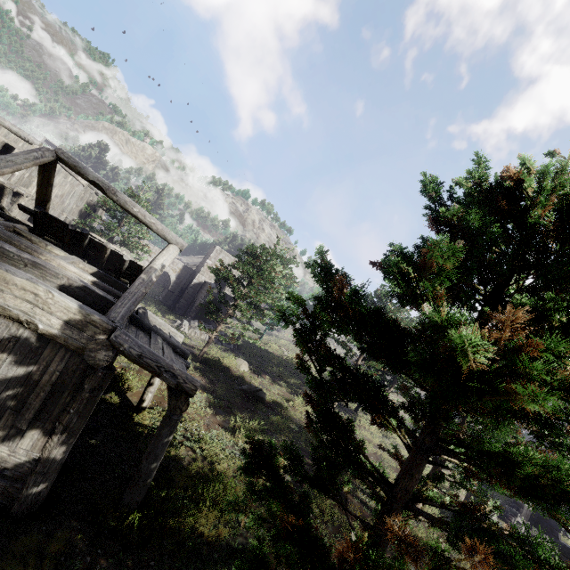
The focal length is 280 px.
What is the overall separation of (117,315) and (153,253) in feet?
104

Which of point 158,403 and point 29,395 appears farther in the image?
point 158,403

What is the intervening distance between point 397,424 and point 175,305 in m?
34.1

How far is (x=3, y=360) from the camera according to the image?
5.61 m

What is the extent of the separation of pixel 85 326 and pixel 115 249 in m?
7.49

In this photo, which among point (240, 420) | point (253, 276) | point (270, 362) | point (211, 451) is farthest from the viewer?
point (270, 362)

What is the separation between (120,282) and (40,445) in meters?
7.34

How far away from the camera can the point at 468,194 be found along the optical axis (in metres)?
5.05

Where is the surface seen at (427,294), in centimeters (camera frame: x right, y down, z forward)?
(164, 11, 328)

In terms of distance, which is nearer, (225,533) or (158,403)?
(225,533)

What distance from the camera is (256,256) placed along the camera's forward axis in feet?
62.2

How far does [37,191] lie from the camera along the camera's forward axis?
10672 millimetres

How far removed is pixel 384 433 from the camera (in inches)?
957

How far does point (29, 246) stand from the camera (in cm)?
911

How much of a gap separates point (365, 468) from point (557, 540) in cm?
2861

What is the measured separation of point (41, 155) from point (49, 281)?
429 centimetres

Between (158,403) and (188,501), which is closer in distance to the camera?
(188,501)

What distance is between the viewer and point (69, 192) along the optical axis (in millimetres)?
19844

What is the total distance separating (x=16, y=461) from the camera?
5719 millimetres

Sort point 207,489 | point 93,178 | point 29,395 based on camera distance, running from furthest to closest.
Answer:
point 93,178 → point 207,489 → point 29,395

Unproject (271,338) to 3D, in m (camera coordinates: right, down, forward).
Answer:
(-2.05, 8.01, 42.34)

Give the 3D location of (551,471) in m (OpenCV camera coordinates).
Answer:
(3.11, 2.17, 3.32)

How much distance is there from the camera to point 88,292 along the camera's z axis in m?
8.02
